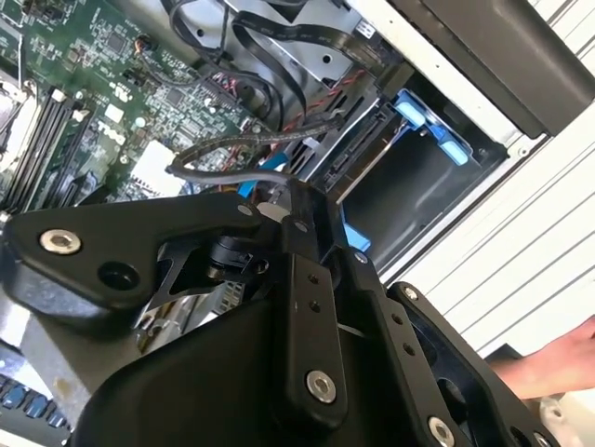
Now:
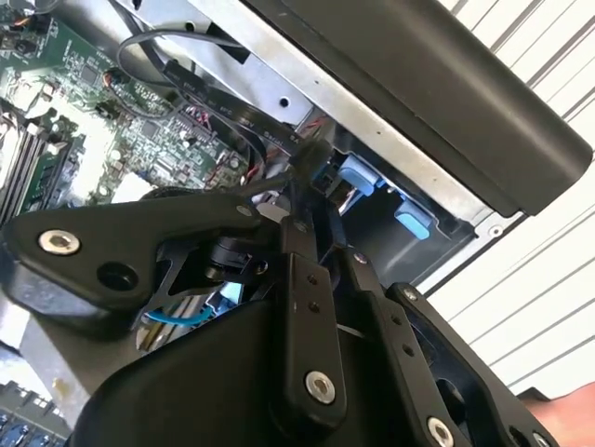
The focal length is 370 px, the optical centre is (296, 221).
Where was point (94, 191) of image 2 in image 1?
[113, 161]
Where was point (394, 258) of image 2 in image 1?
[425, 194]
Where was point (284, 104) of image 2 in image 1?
[326, 61]
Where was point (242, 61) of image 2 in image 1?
[291, 20]
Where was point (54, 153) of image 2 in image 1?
[79, 119]
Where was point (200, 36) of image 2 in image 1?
out of view
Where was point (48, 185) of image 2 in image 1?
[67, 155]
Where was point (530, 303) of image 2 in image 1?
[516, 255]
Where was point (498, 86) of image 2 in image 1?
[532, 27]
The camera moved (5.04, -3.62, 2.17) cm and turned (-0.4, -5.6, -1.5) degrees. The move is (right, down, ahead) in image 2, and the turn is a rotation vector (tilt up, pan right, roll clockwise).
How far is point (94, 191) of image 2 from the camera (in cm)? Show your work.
In image 1: (113, 161)
Lens distortion: small
With the camera's turn undone = (113, 161) rotated by (0.4, 5.6, 1.5) degrees = (157, 157)
Parallax in x = 157 − 94 = 63 px
Pixels from centre = 157 − 296 = -139 px
Depth = (focal length × move right − pixels from centre × move ahead) / parallax = (370 × 5.04 − (-139) × 2.17) / 63 = (1864.8 − (-301.63)) / 63 = 2166.43 / 63 = 34.4 cm
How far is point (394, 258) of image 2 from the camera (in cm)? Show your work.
In image 1: (425, 194)
Lens distortion: small
With the camera's turn undone = (425, 194) rotated by (0.4, 5.6, 1.5) degrees = (468, 194)
Parallax in x = 468 − 394 = 74 px
Pixels from centre = 468 − 296 = 172 px
Depth = (focal length × move right − pixels from centre × move ahead) / parallax = (370 × 5.04 − 172 × 2.17) / 74 = (1864.8 − 373.24) / 74 = 1491.56 / 74 = 20.2 cm
